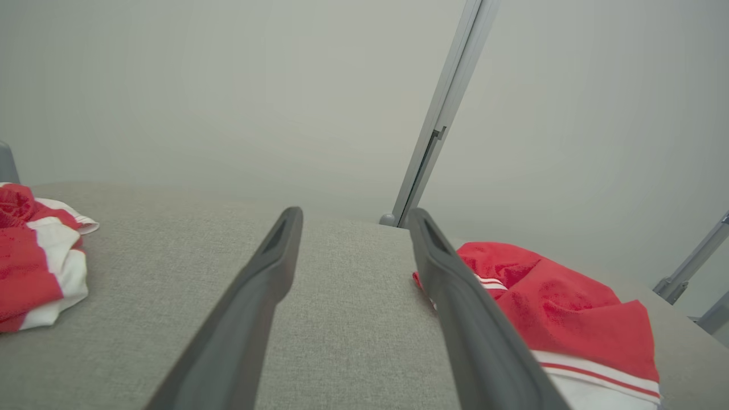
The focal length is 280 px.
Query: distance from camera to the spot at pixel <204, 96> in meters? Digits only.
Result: 0.607
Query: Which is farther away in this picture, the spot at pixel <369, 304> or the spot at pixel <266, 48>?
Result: spot at pixel <266, 48>
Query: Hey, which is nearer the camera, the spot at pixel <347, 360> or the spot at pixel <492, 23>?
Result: spot at pixel <347, 360>
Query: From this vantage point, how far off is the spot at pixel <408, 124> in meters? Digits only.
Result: 0.667
